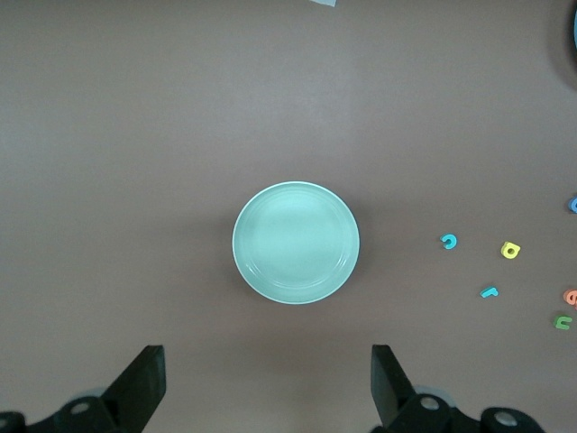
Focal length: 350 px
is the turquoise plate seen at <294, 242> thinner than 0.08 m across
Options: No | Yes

No

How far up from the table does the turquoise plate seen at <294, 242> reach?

0.019 m

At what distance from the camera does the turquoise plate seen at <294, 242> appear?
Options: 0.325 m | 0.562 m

0.562 m

